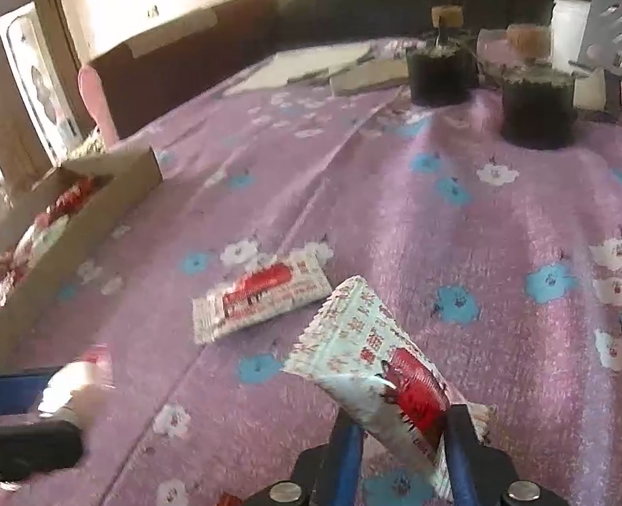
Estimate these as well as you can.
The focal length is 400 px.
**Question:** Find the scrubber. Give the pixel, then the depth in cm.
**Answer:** The camera can't see the scrubber from here.

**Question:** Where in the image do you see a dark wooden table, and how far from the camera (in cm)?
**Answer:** I don't see the dark wooden table anywhere in the frame.

